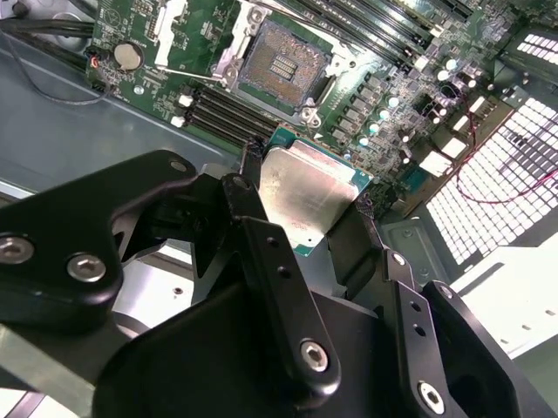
Q: 9 inches — is the spot at pixel column 324, row 233 closer than that to the camera? Answer yes or no.
A: yes
Q: Let me know the depth of the spot at pixel column 250, row 13. Report lengths in inches. Leave out the unit.
A: 9.8
Q: Let me know the depth of the spot at pixel column 534, row 148. Report lengths in inches. Leave out the unit.
A: 9.0
Q: How far does the camera sit from the spot at pixel column 407, row 303, in inches? Leave out the unit.
A: 3.7
Q: Give the depth of the spot at pixel column 204, row 49 relative to the camera. Report lengths in inches. Leave out the unit.
A: 10.7
Q: From the camera, how far is the spot at pixel column 126, row 23, in inches? Leave out the unit.
A: 10.3
